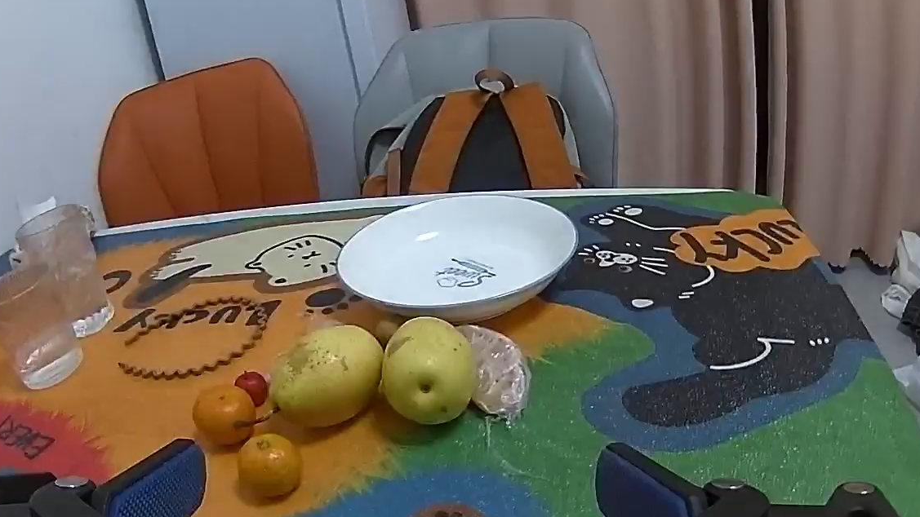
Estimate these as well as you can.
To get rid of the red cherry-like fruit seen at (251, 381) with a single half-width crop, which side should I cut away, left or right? left
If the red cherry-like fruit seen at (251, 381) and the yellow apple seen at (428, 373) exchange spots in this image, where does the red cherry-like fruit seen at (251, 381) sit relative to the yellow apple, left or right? right
